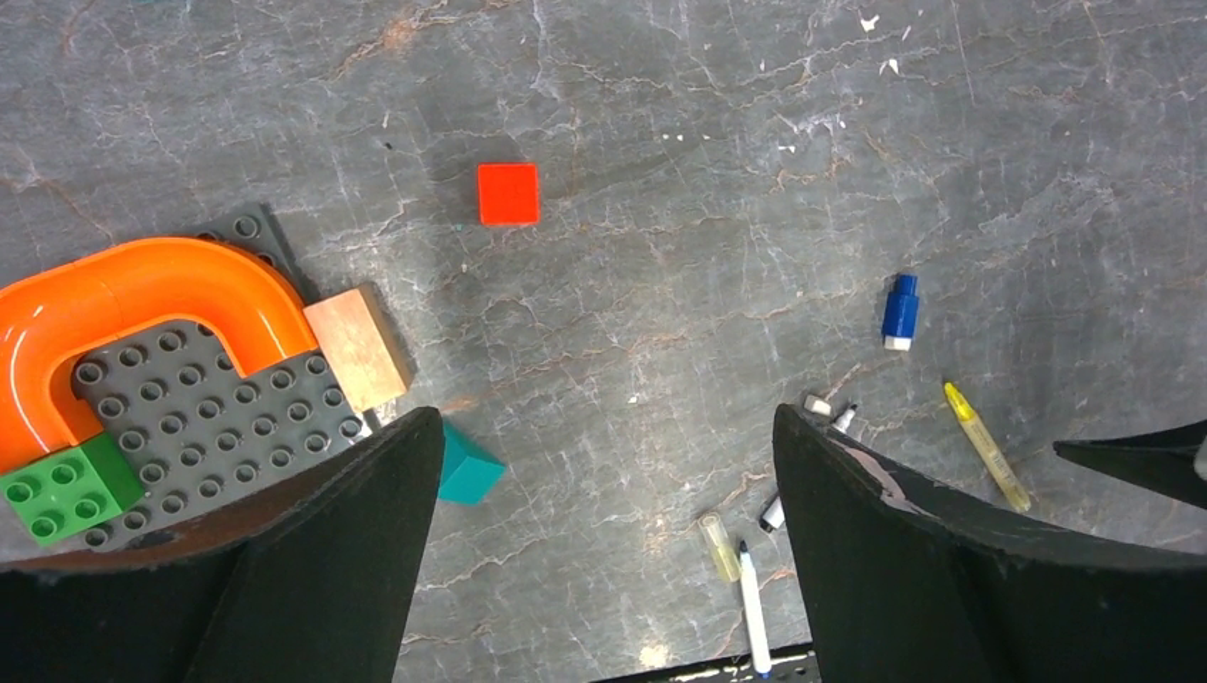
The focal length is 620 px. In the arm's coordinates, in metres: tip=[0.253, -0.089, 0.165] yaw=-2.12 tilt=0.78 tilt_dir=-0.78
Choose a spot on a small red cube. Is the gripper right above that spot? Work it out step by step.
Small red cube: at (508, 198)
Going straight down, the gripper lands at: (537, 341)
Error right in the image ≈ -0.014 m
Error up in the image ≈ 0.065 m
Image right, in the arm's axes = (cos(yaw), sin(yaw)) = (cos(-2.12), sin(-2.12)) = (-0.522, -0.853)
Image up, in the arm's axes = (-sin(yaw), cos(yaw)) = (0.853, -0.522)
Move = error right × image right + error up × image up = -0.014 × (-0.522, -0.853) + 0.065 × (0.853, -0.522) = (0.063, -0.022) m
Target = tip + move = (0.253, -0.089) + (0.063, -0.022) = (0.316, -0.111) m
Length of the move = √(0.063² + (-0.022)²) = 0.067 m
Lined up (within 0.02 m)? 0.067 ≥ 0.02, so no
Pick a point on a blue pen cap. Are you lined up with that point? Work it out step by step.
Blue pen cap: at (903, 299)
Going straight down, the gripper lands at: (537, 341)
Error right in the image ≈ 0.196 m
Error up in the image ≈ 0.018 m
Image right, in the arm's axes = (cos(yaw), sin(yaw)) = (cos(-2.12), sin(-2.12)) = (-0.522, -0.853)
Image up, in the arm's axes = (-sin(yaw), cos(yaw)) = (0.853, -0.522)
Move = error right × image right + error up × image up = 0.196 × (-0.522, -0.853) + 0.018 × (0.853, -0.522) = (-0.087, -0.177) m
Target = tip + move = (0.253, -0.089) + (-0.087, -0.177) = (0.166, -0.266) m
Length of the move = √((-0.087)² + (-0.177)²) = 0.197 m
Lined up (within 0.02 m)? 0.197 ≥ 0.02, so no
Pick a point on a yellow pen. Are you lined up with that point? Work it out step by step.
Yellow pen: at (970, 420)
Going straight down, the gripper lands at: (537, 341)
Error right in the image ≈ 0.256 m
Error up in the image ≈ -0.056 m
Image right, in the arm's axes = (cos(yaw), sin(yaw)) = (cos(-2.12), sin(-2.12)) = (-0.522, -0.853)
Image up, in the arm's axes = (-sin(yaw), cos(yaw)) = (0.853, -0.522)
Move = error right × image right + error up × image up = 0.256 × (-0.522, -0.853) + (-0.056) × (0.853, -0.522) = (-0.181, -0.189) m
Target = tip + move = (0.253, -0.089) + (-0.181, -0.189) = (0.072, -0.278) m
Length of the move = √((-0.181)² + (-0.189)²) = 0.262 m
Lined up (within 0.02 m)? 0.262 ≥ 0.02, so no
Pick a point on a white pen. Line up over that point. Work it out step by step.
White pen: at (760, 653)
Going straight down, the gripper lands at: (537, 341)
Error right in the image ≈ 0.125 m
Error up in the image ≈ -0.186 m
Image right, in the arm's axes = (cos(yaw), sin(yaw)) = (cos(-2.12), sin(-2.12)) = (-0.522, -0.853)
Image up, in the arm's axes = (-sin(yaw), cos(yaw)) = (0.853, -0.522)
Move = error right × image right + error up × image up = 0.125 × (-0.522, -0.853) + (-0.186) × (0.853, -0.522) = (-0.224, -0.010) m
Target = tip + move = (0.253, -0.089) + (-0.224, -0.010) = (0.029, -0.099) m
Length of the move = √((-0.224)² + (-0.010)²) = 0.224 m
Lined up to begin with (within 0.02 m)? 0.224 ≥ 0.02, so no
